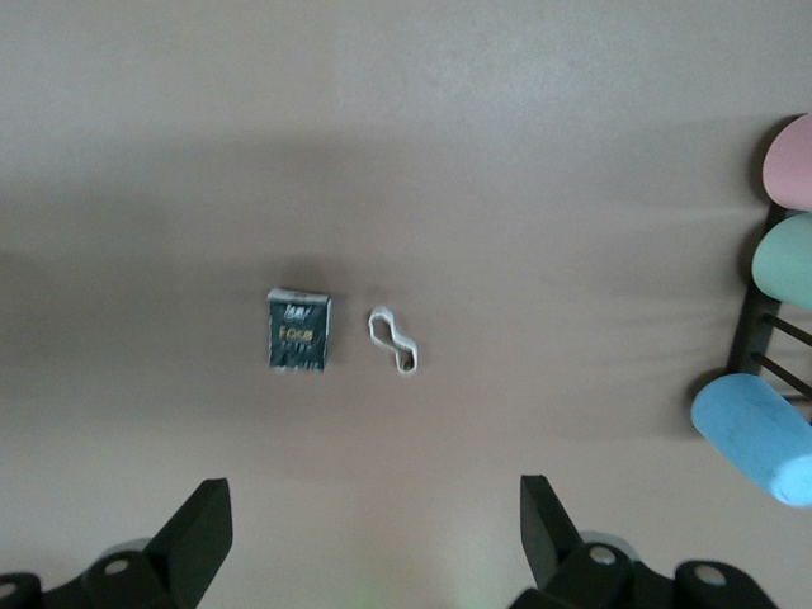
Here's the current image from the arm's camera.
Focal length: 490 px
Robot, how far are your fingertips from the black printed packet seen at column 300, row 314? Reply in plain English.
I estimate 28.9 cm.

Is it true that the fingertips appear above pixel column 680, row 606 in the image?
Yes.

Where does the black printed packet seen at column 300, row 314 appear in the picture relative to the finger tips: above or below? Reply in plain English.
In the picture, the black printed packet seen at column 300, row 314 is above the finger tips.

